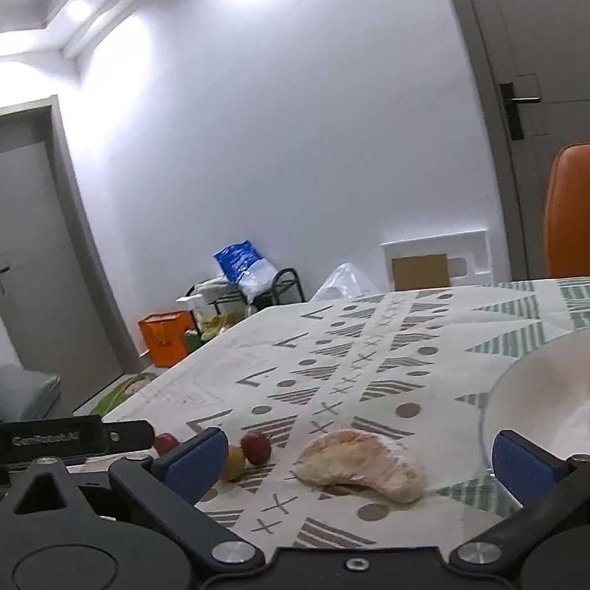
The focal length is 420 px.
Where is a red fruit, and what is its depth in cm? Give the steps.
Location: (256, 446)
Opposite edges: (249, 432), (264, 463)
Size in the image = sqrt((264 - 249)**2 + (463 - 432)**2) = 34 px
Actual size ~ 2.5 cm
Distance = focal length * actual size / size in the image = 420 * 2.5 / 34 = 30.9 cm
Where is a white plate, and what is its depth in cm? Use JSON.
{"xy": [543, 397], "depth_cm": 24.6}
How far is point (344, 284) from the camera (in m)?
1.745
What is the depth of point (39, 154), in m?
2.004
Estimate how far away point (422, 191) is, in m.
1.657
